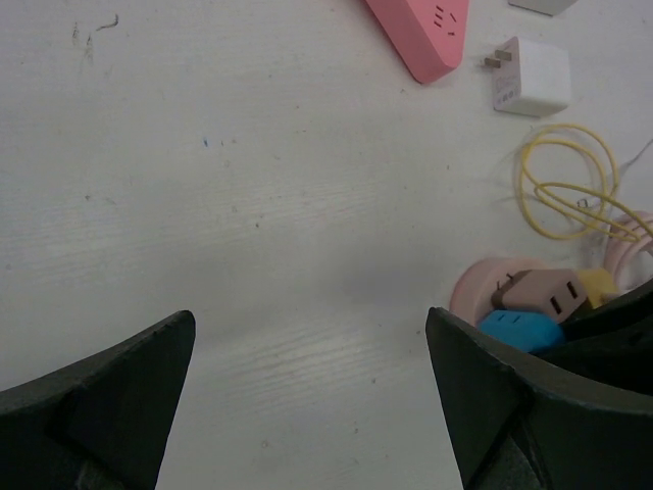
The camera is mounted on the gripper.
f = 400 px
A vertical line starts at the photo's centre and slides sideways. To reach a side edge without ever crossing the white charger near (532, 76), which way should it slide, right or left?
Answer: left
In standard image coordinates, is the x value of the white charger near (532, 76) greater than half the image width?
Answer: yes
